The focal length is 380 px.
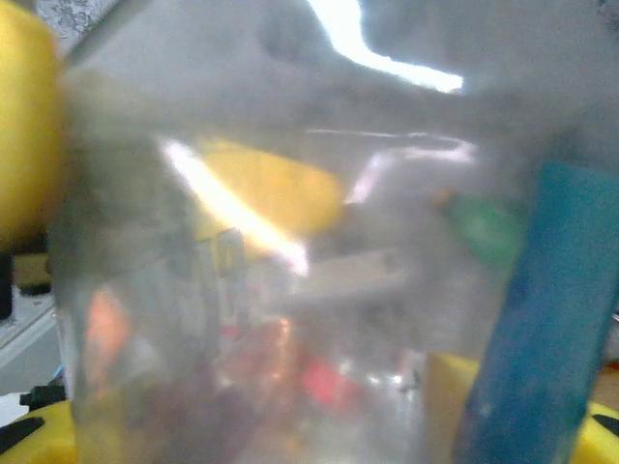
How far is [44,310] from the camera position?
664mm

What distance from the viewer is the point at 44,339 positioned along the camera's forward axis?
63.8 centimetres

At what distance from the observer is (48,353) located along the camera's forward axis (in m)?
0.620

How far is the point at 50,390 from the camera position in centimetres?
39.2

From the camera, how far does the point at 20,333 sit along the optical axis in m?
0.663

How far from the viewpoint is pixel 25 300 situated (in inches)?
26.59

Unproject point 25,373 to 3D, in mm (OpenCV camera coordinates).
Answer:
(-472, 234, 619)

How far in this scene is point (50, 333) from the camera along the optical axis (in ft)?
2.096

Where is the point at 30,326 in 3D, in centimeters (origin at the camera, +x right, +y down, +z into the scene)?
(-49.6, 16.6, 66.1)

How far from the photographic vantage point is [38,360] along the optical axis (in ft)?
2.039

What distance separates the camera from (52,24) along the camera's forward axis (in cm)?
43.3
